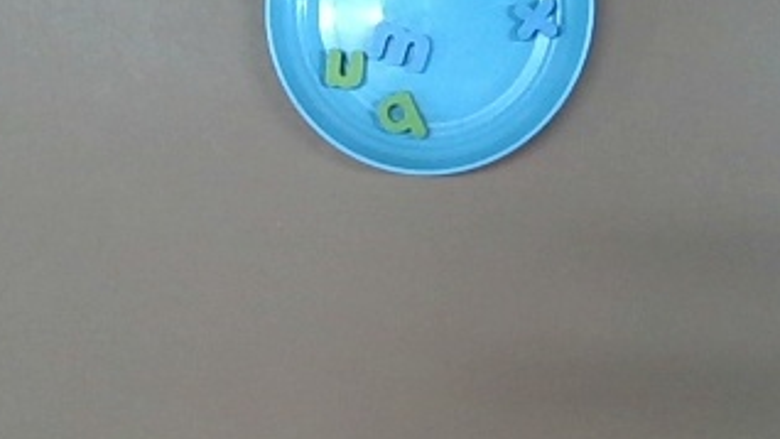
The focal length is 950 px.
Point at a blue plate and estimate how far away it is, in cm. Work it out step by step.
Position in the image: (430, 8)
Edges: (266, 6), (592, 6)
Span in pixels = 592 - 266 = 326 px
Real span ≈ 19.8 cm
Distance from the camera = focal length × real span / span in pixels = 950 × 19.8 / 326 = 57.7 cm
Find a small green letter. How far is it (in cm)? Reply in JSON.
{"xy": [396, 111], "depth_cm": 60.1}
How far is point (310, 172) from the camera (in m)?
0.622
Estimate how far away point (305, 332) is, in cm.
64.0
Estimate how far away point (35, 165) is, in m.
0.635
